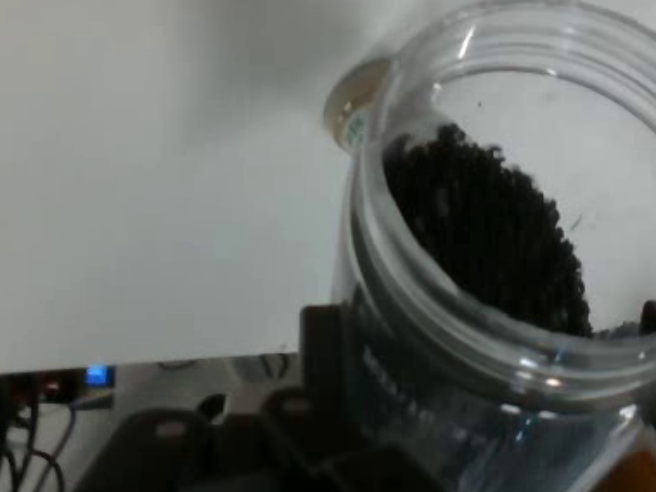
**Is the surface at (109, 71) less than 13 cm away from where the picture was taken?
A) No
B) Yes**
A

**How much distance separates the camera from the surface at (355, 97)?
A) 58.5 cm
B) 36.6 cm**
B

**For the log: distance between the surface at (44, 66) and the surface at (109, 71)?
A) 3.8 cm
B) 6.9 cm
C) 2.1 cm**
C

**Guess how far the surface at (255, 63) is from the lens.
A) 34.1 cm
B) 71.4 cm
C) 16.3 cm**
A

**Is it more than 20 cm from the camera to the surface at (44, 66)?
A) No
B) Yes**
B

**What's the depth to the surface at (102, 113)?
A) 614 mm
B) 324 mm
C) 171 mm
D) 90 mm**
B

